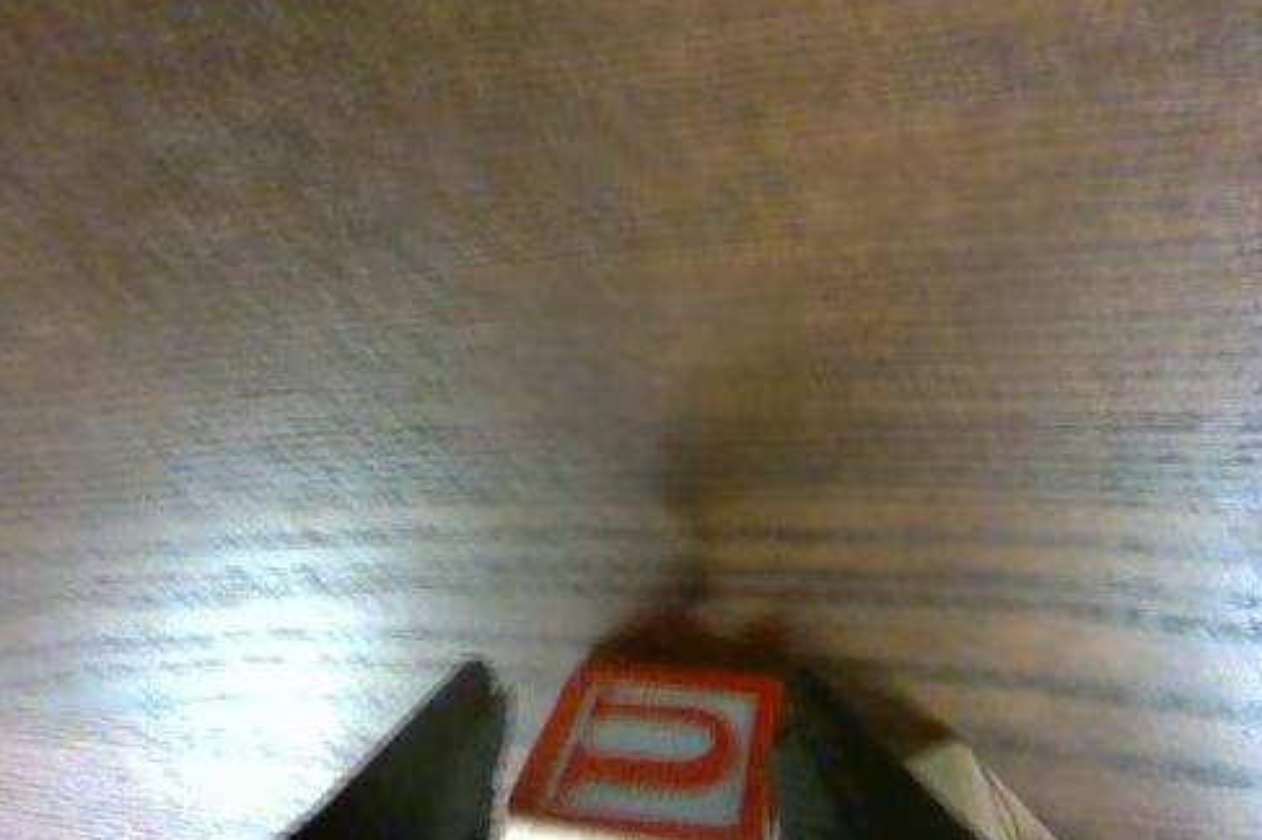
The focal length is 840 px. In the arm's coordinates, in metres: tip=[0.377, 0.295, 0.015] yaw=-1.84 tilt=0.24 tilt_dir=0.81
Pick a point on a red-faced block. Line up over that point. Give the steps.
Red-faced block: pixel (643, 792)
Going straight down, the gripper lands at: (630, 707)
Gap right in the picture ≈ 0.003 m
Gap up in the picture ≈ -0.004 m
Picture right, in the arm's axes = (cos(yaw), sin(yaw)) = (cos(-1.84), sin(-1.84)) = (-0.266, -0.964)
Picture up, in the arm's axes = (-sin(yaw), cos(yaw)) = (0.964, -0.266)
Move = gap right * picture right + gap up * picture up = 0.003 * (-0.266, -0.964) + (-0.004) * (0.964, -0.266) = (-0.005, -0.002) m
Target = tip + move = (0.377, 0.295) + (-0.005, -0.002) = (0.372, 0.293) m
Distance to move = sqrt((-0.005)^2 + (-0.002)^2) = 0.005 m
Lined up before moving (within 0.02 m)? 0.005 < 0.02, so yes
